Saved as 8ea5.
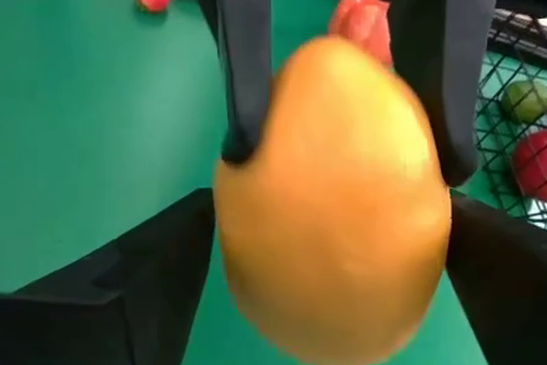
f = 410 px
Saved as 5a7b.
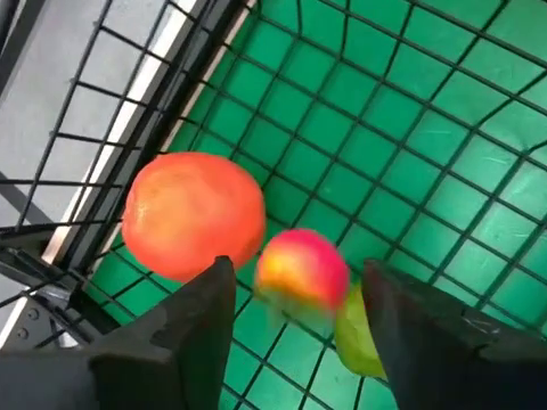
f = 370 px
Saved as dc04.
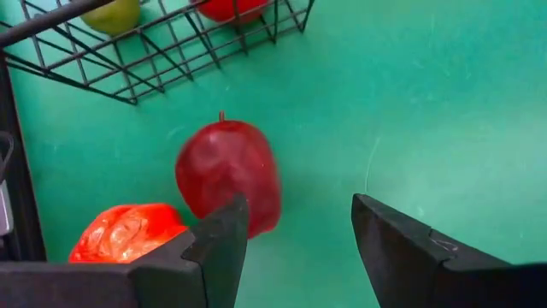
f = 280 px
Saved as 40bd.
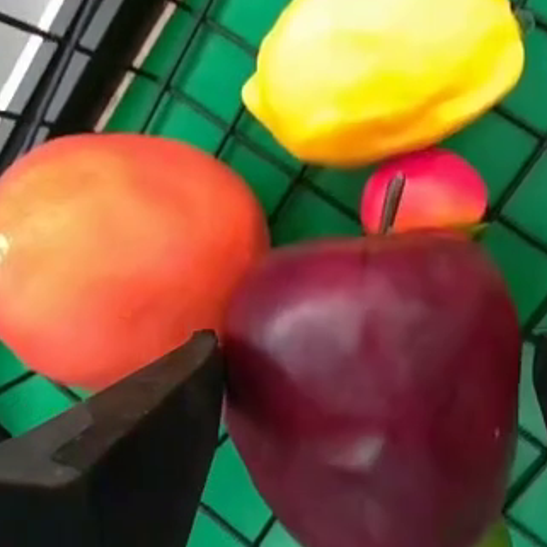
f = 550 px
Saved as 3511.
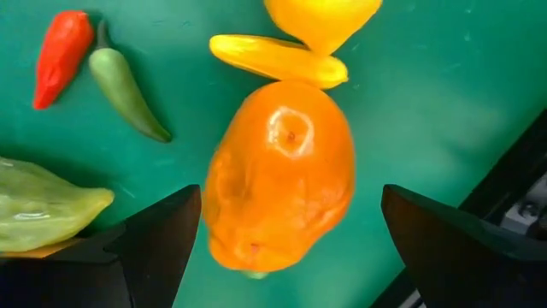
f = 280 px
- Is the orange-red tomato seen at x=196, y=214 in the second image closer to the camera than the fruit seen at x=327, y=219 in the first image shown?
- Nope
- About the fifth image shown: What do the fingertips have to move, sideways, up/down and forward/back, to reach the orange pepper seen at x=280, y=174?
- Left: 0.007 m; up: 0.011 m; back: 0.002 m
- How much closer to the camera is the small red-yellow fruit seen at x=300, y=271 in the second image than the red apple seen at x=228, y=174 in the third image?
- 0.043 m
